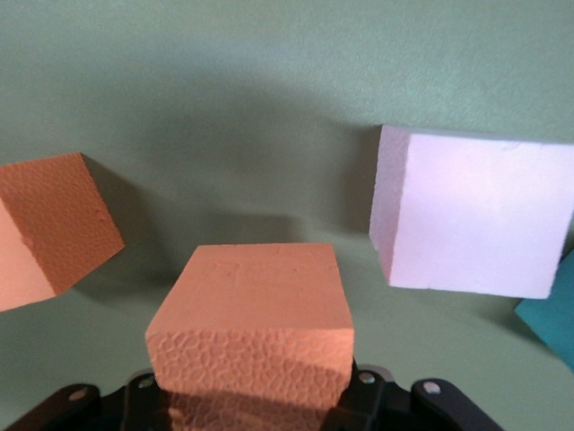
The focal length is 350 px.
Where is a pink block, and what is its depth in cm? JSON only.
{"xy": [471, 215], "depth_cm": 12.5}
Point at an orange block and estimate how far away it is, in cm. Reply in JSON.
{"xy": [58, 231], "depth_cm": 16.1}
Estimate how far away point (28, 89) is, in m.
0.182
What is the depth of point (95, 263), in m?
0.178
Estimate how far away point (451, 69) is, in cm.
16.4
